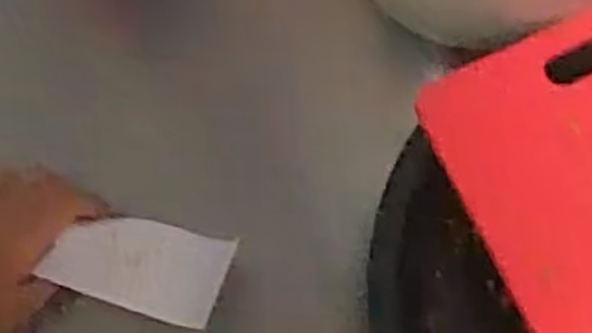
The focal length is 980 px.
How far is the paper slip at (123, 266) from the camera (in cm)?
60.1
